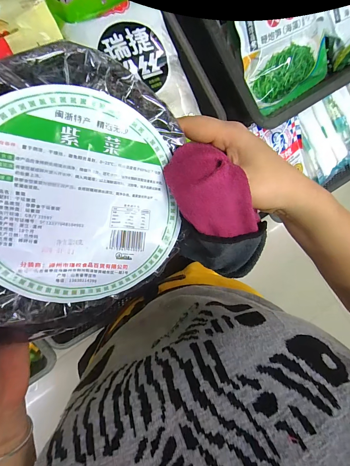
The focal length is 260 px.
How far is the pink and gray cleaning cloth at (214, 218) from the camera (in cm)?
23.4
